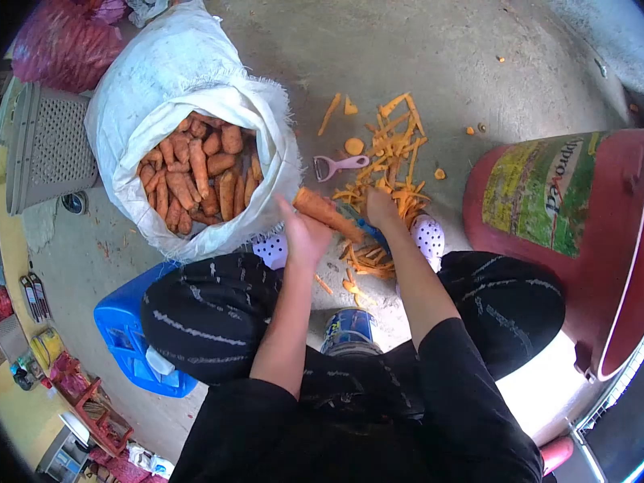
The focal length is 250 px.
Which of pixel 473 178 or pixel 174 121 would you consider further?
pixel 473 178

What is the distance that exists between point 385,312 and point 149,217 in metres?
0.703

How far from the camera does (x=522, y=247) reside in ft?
1.091

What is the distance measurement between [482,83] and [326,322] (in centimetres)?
86.2

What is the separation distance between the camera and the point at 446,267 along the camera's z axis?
47.9 centimetres

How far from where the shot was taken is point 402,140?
1.874 ft

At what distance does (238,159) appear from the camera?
60.0cm

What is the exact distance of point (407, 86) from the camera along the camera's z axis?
1.740 feet

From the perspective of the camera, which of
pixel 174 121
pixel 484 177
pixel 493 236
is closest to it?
pixel 174 121

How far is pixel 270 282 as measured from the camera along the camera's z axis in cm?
48.8

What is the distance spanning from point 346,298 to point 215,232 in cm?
40.4

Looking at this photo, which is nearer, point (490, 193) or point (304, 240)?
point (304, 240)

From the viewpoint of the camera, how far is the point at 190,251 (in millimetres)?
557

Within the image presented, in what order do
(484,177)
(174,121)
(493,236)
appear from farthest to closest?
1. (484,177)
2. (493,236)
3. (174,121)

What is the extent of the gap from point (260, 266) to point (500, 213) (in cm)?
51.9

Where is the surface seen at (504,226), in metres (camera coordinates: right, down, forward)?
(0.356, -0.030, 0.390)

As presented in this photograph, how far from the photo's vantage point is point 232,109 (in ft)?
1.369

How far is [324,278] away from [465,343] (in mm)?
477

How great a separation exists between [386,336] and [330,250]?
11.83 inches

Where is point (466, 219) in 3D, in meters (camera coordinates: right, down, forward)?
(0.391, -0.060, 0.589)

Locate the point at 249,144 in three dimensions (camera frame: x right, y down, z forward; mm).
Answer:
(-198, -259, 610)

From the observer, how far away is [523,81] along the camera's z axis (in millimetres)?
463
